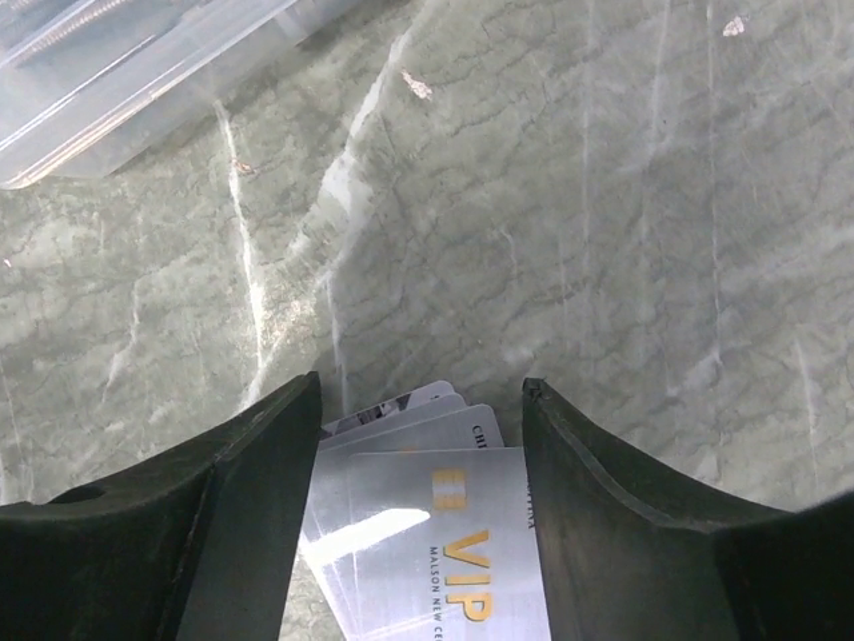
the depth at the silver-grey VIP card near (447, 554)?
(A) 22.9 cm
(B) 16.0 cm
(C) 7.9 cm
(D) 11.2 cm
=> B
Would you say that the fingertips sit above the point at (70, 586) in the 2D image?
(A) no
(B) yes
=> B
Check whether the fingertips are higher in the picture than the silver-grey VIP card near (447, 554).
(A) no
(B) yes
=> B
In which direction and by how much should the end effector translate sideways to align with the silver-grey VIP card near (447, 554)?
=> Right: 0.8 cm.
